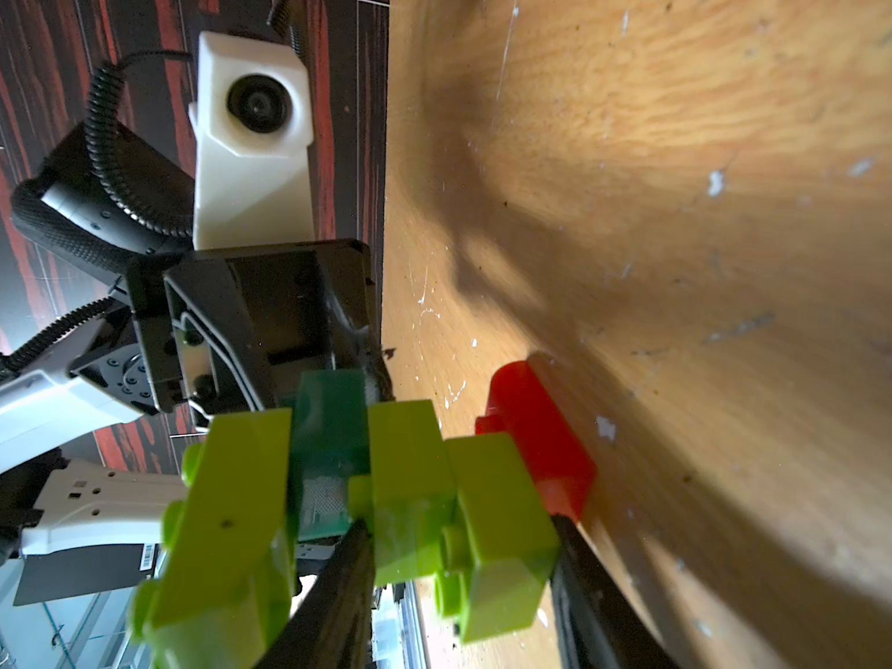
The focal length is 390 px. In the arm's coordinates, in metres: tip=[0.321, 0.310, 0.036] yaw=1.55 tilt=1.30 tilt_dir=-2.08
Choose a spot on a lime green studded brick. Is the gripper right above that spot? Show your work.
Lime green studded brick: at (416, 536)
Going straight down, the gripper lands at: (455, 539)
Error right in the image ≈ 0.007 m, after correcting for the viewing angle (in raw pixels, the point is left of the landing spot)
Error up in the image ≈ 0.006 m
Image right, in the arm's axes = (cos(yaw), sin(yaw)) = (cos(1.55), sin(1.55)) = (0.021, 1.000)
Image up, in the arm's axes = (-sin(yaw), cos(yaw)) = (-1.000, 0.021)
Move = error right * image right + error up * image up = 0.007 * (0.021, 1.000) + 0.006 * (-1.000, 0.021) = (-0.006, 0.007) m
New position = tip + move = (0.321, 0.310) + (-0.006, 0.007) = (0.315, 0.317) m
Distance to move = sqrt((-0.006)^2 + 0.007^2) = 0.009 m
Lined up (within 0.02 m)? 0.009 < 0.02, so yes
